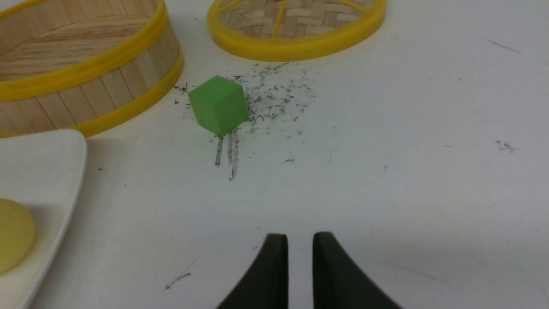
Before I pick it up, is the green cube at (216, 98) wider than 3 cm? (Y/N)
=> Y
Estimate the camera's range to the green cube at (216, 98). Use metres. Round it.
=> 0.32
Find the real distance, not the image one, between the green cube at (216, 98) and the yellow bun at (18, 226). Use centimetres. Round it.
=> 16
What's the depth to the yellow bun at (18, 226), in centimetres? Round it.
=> 25
